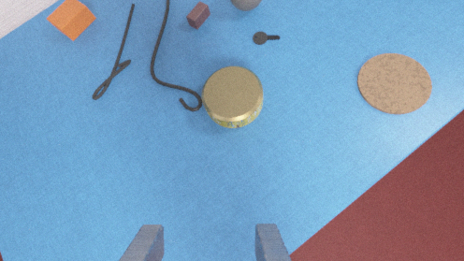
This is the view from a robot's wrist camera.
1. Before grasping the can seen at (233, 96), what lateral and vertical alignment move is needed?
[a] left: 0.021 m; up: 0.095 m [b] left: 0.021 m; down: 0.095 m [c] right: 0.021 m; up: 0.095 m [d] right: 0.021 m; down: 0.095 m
c
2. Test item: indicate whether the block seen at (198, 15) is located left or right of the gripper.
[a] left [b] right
a
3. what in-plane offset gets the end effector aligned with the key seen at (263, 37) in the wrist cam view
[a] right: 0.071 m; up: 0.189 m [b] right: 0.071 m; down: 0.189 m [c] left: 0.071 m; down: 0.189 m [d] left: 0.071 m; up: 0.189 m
a
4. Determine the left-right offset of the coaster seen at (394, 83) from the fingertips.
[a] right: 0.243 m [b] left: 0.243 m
a
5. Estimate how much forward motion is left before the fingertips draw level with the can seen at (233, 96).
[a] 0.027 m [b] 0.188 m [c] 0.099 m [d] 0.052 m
b
